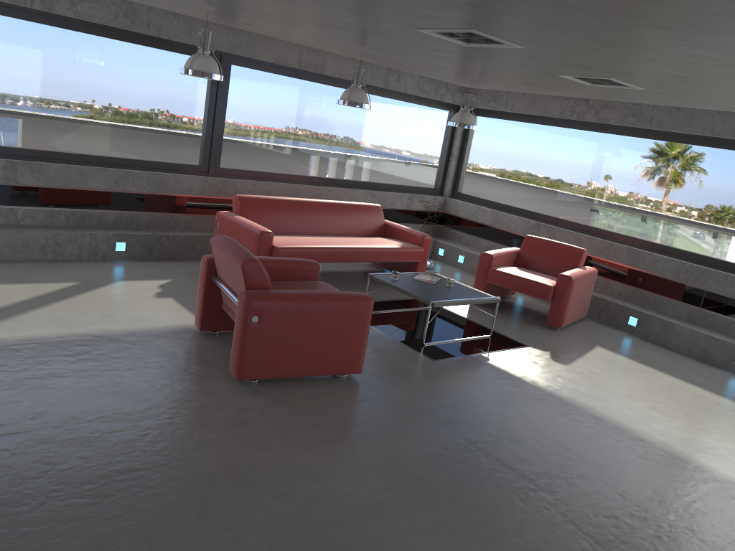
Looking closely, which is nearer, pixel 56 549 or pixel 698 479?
pixel 56 549

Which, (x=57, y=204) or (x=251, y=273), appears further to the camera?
(x=57, y=204)

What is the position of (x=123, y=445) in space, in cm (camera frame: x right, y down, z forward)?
(-135, 94, 351)

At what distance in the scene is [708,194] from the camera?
7630 millimetres

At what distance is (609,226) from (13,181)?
23.7 feet

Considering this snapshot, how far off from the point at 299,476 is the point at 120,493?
0.92 meters

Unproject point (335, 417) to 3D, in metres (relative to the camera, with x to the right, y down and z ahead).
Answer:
(-0.21, 0.95, 4.26)

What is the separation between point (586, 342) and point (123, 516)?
5476 millimetres

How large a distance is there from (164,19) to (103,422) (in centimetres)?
499

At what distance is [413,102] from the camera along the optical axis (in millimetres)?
9716

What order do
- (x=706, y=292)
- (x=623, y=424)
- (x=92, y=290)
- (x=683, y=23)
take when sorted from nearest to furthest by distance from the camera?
(x=683, y=23)
(x=623, y=424)
(x=92, y=290)
(x=706, y=292)

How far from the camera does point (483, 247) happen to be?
10036mm

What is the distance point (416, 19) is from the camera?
164 inches

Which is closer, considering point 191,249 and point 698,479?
point 698,479

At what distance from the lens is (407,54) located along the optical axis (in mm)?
6187

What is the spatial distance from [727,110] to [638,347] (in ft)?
8.79

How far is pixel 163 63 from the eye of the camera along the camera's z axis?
23.9 ft

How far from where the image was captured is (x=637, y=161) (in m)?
8.30

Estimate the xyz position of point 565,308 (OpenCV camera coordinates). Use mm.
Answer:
(2258, 372, 7241)

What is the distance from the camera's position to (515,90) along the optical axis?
805cm

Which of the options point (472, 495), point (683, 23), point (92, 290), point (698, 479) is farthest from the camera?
point (92, 290)

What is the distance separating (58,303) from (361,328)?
8.81 feet

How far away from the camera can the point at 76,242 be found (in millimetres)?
6785
